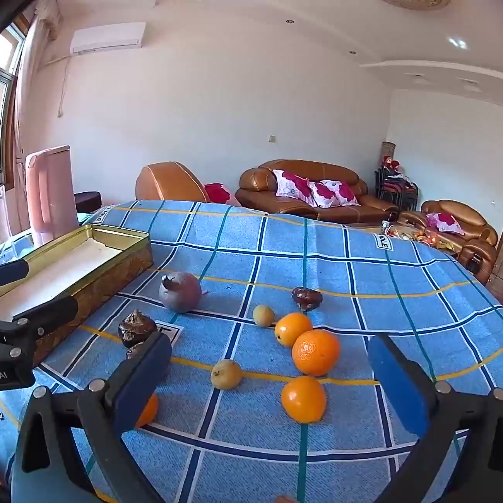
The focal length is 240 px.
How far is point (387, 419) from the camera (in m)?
0.16
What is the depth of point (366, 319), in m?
0.29
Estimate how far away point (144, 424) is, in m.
0.14
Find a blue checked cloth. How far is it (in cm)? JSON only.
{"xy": [211, 446], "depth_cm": 13.6}
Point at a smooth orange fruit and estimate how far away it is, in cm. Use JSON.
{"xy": [303, 395], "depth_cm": 16.0}
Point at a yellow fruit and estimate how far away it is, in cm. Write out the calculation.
Location: (295, 324)
Edges: (277, 340), (305, 315)
Size in the image = √((305 - 277)² + (340 - 315)²) = 38 px
Physical size ≈ 3.8 cm
Distance from the camera = focal length · physical size / size in the image = 240 · 3.8 / 38 = 24.0 cm
